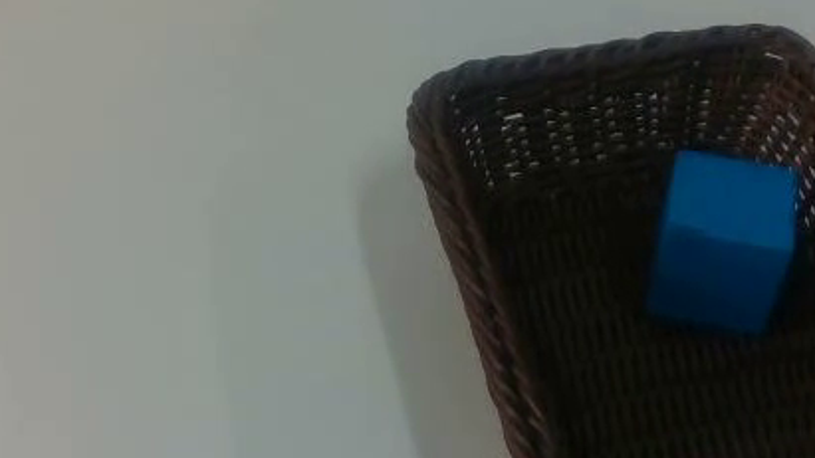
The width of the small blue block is 5.0 cm.
